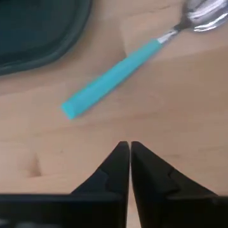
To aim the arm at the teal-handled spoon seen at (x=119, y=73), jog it 0.4cm to the left and 2.3cm up.
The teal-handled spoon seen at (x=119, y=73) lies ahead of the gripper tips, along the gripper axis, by 10.0cm.
